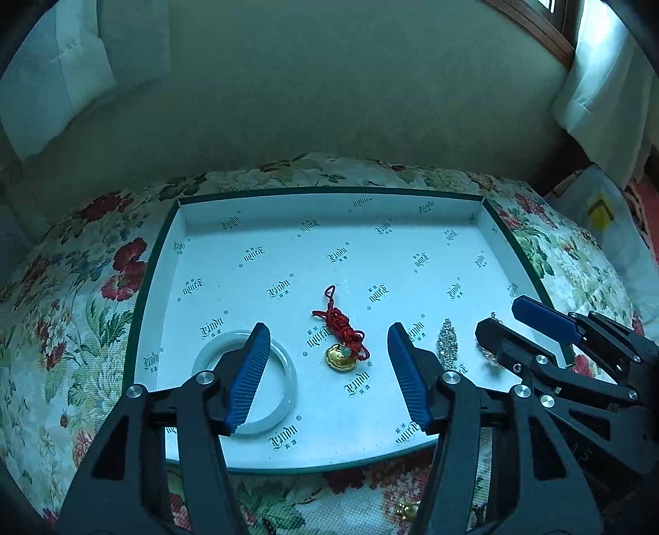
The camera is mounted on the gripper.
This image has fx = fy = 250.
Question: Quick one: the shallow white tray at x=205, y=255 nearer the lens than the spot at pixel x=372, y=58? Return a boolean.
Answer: true

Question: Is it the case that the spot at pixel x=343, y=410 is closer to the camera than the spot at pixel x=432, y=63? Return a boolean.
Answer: true

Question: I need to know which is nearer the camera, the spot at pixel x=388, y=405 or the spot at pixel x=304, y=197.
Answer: the spot at pixel x=388, y=405

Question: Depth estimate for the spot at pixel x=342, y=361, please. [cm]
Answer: 15.7 cm

